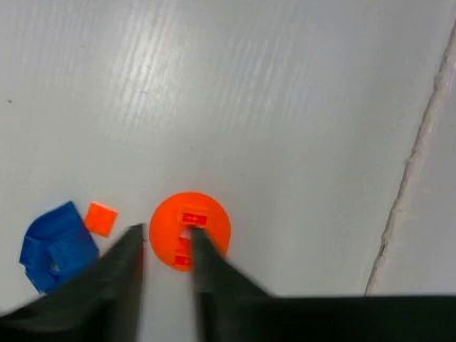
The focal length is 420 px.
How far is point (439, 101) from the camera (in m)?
0.228
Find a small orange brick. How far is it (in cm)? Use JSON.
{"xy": [99, 220], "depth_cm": 23.8}
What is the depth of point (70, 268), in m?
0.103
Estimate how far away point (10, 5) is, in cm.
22.2
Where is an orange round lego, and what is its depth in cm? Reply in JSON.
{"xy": [186, 210], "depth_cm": 23.2}
